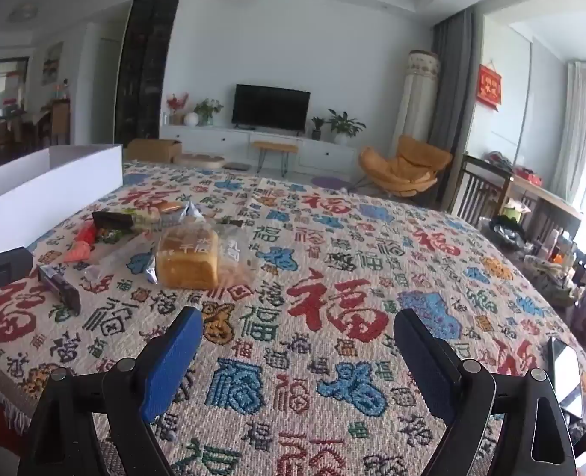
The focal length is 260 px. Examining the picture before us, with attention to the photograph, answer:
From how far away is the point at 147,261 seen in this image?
30.9 centimetres

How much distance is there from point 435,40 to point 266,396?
3611 millimetres

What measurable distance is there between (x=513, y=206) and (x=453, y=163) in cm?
82.2

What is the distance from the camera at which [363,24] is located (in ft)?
7.42

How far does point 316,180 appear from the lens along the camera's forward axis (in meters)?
2.72

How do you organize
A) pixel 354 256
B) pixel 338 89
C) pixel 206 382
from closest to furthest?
pixel 206 382 < pixel 354 256 < pixel 338 89

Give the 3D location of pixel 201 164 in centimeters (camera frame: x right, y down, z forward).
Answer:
(-96.0, -76.4, 257.6)

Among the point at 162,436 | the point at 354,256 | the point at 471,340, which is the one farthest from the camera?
the point at 354,256

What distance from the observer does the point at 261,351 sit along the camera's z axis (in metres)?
0.22

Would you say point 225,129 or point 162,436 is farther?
point 225,129

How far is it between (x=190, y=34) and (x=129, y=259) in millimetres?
3401

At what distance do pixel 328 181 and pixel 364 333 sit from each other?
8.288 feet

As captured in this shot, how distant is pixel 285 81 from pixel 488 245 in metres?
2.80

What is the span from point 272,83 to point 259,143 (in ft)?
2.49

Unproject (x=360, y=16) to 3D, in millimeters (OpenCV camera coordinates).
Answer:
(785, -2602, 2221)

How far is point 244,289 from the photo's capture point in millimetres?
296

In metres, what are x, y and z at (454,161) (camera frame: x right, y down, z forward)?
(1.560, -0.747, 2.143)

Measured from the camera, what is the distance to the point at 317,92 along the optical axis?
2662 mm

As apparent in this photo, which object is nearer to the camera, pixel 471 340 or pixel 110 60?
pixel 471 340

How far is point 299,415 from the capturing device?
0.17 meters

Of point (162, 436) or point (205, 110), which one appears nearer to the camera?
point (162, 436)

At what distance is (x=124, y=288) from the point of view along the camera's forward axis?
0.26 meters

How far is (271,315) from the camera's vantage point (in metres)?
0.27
